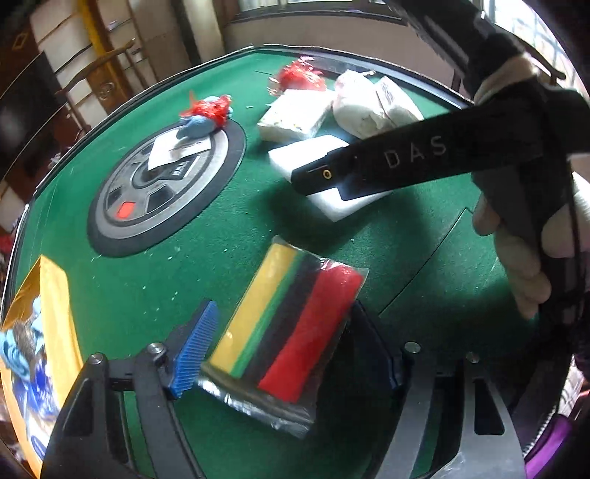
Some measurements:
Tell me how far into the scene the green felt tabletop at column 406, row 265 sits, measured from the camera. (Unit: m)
Its depth is about 0.135 metres.
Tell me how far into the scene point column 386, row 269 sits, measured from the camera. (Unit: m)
Its depth is about 0.136 metres.
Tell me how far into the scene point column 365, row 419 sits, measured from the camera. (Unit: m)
Its depth is about 0.091 metres.
